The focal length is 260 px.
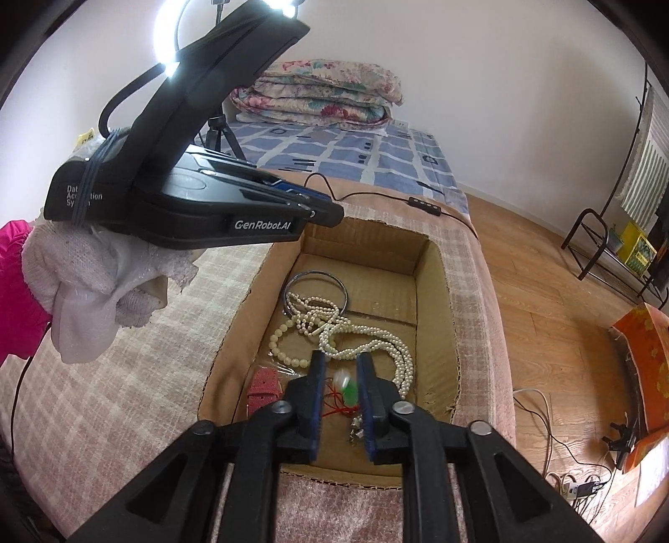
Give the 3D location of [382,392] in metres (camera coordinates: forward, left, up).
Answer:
(0.085, -0.016, -0.036)

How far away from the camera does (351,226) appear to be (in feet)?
0.989

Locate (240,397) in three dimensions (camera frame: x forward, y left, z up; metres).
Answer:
(0.199, 0.084, -0.094)

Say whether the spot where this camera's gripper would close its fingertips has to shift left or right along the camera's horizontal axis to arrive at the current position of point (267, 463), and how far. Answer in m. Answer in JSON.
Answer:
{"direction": "left", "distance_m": 0.018}

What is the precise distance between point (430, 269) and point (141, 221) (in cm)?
27.6

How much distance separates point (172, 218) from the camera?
0.229 ft

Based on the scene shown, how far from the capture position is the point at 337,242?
31.7 centimetres

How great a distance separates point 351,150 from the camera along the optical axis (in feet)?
2.432

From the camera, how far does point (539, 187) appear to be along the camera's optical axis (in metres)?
1.224

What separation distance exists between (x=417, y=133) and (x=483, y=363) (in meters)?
1.349

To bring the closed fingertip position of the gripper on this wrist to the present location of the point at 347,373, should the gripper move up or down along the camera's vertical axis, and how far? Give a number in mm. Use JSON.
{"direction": "down", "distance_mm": 40}

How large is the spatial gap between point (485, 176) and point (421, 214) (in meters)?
1.317

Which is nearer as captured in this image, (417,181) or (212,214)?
(212,214)

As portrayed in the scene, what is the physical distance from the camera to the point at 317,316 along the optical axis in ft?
0.857

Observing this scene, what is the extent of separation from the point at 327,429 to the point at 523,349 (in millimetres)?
794

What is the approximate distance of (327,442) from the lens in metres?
0.184

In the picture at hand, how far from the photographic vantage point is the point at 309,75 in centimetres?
75.8

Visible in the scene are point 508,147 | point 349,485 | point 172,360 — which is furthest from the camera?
point 508,147

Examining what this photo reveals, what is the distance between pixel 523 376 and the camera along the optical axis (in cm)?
60.4

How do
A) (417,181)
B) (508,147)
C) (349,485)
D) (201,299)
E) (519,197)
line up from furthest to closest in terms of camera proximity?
(519,197), (508,147), (417,181), (201,299), (349,485)

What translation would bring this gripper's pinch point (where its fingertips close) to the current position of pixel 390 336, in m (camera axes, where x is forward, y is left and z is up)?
(0.125, -0.053, -0.011)

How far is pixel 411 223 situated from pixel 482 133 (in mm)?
1319

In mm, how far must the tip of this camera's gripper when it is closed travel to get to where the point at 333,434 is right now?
102

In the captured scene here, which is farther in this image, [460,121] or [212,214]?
[460,121]

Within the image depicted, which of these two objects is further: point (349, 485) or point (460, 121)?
point (460, 121)

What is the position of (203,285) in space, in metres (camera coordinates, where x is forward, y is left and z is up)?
(0.286, 0.163, 0.006)

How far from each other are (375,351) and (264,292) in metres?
0.122
